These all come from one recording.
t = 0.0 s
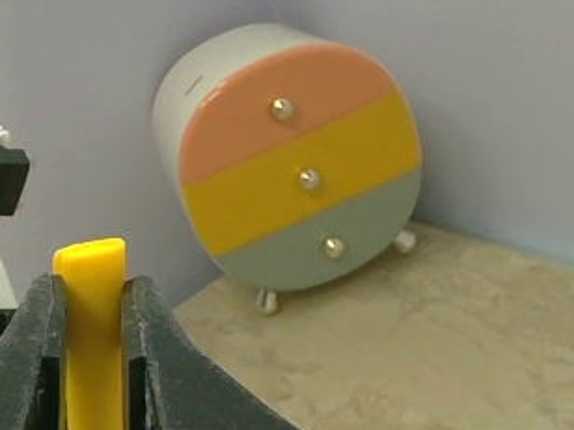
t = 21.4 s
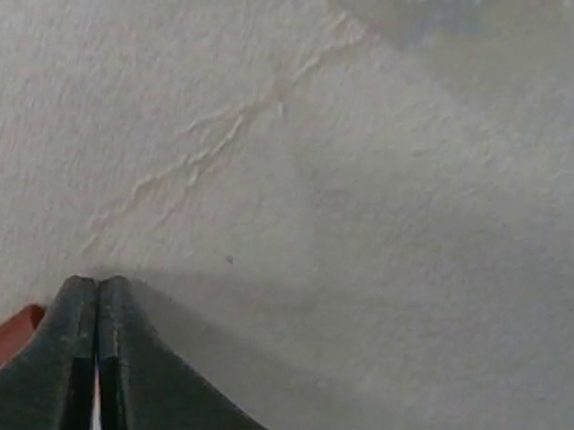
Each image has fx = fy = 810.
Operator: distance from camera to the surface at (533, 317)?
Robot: 154 mm.
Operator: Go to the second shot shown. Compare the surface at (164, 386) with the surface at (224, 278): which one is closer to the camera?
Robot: The surface at (164, 386).
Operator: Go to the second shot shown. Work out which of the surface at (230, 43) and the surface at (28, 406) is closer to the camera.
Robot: The surface at (28, 406).
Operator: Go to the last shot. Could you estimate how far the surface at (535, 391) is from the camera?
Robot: 158 mm.
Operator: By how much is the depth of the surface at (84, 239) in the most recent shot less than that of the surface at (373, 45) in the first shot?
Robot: 724 mm.
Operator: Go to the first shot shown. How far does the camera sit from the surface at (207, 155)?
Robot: 743 mm.
